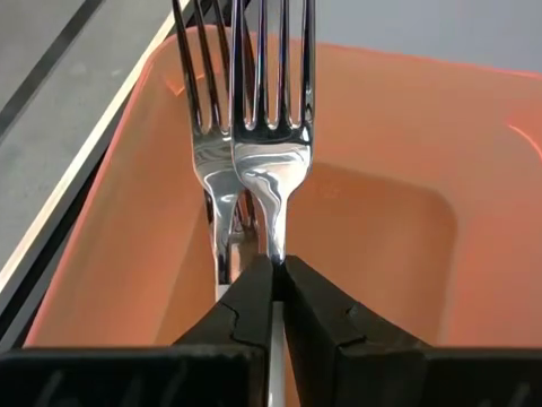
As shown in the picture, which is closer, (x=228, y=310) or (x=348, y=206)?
(x=228, y=310)

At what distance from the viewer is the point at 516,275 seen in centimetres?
14.5

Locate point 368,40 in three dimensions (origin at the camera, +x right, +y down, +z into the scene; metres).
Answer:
(0.047, -0.080, 0.182)

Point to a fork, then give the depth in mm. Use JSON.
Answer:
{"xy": [271, 163], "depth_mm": 108}

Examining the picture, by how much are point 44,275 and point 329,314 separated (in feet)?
0.436

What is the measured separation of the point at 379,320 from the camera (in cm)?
6.8

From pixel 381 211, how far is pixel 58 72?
4.717 ft

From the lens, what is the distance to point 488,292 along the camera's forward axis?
0.472ft

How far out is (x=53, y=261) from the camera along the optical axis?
0.489ft

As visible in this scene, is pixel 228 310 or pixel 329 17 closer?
pixel 228 310

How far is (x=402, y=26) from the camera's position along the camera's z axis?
18.3 centimetres

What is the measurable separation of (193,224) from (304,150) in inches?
2.79

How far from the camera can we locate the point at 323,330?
0.216 ft

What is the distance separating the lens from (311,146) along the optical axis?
108mm

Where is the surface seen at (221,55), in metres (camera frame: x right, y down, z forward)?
(-0.015, -0.046, 0.113)

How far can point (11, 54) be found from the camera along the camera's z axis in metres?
1.297

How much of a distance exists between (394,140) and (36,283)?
6.55 inches

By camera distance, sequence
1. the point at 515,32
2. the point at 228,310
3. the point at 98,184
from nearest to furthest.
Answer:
the point at 228,310 < the point at 98,184 < the point at 515,32
